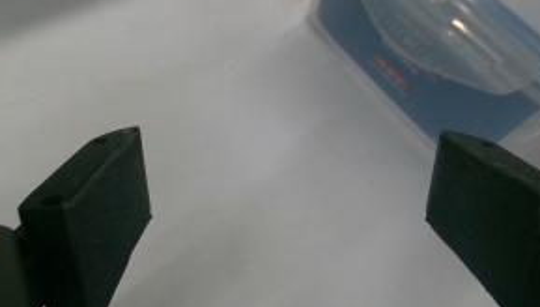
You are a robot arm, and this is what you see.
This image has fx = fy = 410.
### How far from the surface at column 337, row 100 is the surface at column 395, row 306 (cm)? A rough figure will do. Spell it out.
Nine centimetres

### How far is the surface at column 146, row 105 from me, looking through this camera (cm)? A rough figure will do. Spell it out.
Seventeen centimetres

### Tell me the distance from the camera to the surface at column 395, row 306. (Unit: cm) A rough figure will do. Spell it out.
Fourteen centimetres

